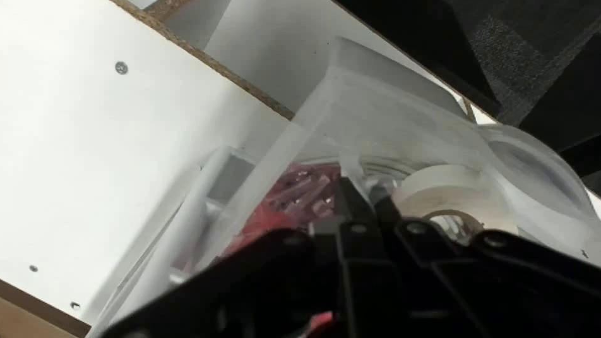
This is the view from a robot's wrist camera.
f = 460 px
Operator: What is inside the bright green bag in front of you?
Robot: There's no green bag; it's reddish-pink.
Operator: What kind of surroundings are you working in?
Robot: White boards with exposed chipboard edges
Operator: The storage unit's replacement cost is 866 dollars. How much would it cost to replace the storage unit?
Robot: Replacing the storage unit would cost 866 dollars.
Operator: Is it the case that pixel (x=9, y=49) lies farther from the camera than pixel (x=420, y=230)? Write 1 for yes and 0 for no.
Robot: 1
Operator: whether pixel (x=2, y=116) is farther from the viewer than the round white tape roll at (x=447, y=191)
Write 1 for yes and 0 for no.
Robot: 1
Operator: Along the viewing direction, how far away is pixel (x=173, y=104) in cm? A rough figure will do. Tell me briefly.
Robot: Somewhere near 28 centimeters.
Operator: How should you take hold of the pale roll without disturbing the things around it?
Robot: Grip it gently by its rim and lift it slowly, keeping clear of the loose plastic around it.
